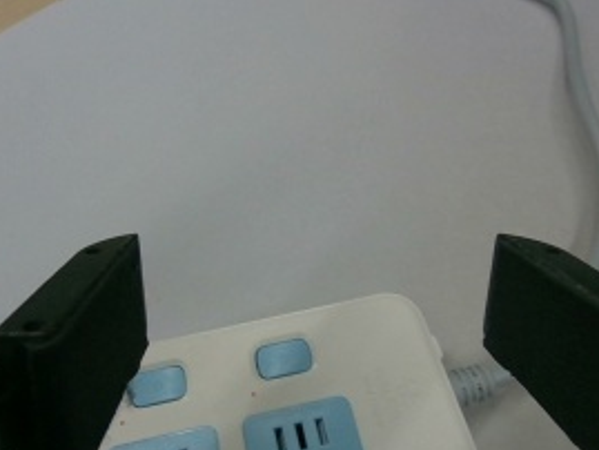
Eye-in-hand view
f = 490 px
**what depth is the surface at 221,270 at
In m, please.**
Approximately 0.214 m.

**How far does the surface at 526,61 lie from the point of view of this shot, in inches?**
Estimated at 11.4 in.

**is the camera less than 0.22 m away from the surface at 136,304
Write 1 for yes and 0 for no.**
1

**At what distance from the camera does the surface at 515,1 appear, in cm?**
Looks like 32.3 cm.

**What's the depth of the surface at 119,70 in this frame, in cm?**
I'd estimate 29.2 cm.

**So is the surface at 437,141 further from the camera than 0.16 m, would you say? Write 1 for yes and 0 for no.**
1

